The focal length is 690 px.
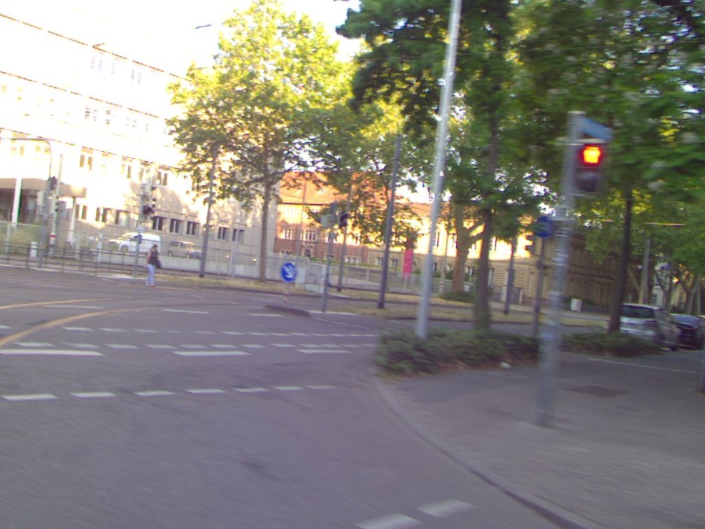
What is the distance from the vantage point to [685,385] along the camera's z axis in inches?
590

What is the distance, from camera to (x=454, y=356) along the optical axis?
13.0m

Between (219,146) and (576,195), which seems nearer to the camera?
(576,195)

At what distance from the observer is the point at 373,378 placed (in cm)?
1095

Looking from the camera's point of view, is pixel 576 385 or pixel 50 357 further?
pixel 576 385

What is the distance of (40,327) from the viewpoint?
1106 centimetres

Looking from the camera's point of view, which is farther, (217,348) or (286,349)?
(286,349)

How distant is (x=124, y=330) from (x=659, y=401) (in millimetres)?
9060

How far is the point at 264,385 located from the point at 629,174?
288 inches

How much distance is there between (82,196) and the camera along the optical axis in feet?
171

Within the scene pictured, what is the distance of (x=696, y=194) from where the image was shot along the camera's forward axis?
36.4 ft

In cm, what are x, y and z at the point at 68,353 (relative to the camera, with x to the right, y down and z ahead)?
(-392, 119, 907)

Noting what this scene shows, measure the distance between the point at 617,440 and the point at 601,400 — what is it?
2.97 m

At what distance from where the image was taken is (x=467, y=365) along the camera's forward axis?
509 inches

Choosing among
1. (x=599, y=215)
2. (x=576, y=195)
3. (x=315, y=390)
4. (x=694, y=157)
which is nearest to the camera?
(x=576, y=195)

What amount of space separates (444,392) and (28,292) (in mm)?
13445

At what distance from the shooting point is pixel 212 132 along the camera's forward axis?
111 feet

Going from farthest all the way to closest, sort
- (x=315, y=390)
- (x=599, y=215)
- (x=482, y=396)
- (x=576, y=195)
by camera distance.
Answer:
(x=599, y=215) → (x=482, y=396) → (x=315, y=390) → (x=576, y=195)

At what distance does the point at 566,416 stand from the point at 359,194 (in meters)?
37.8

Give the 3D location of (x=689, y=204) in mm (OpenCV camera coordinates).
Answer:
(4979, -869, 11393)

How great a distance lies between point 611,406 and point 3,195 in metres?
53.8

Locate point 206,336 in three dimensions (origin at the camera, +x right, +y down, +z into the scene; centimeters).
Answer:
(-292, 140, 1353)

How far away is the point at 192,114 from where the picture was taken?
32897mm
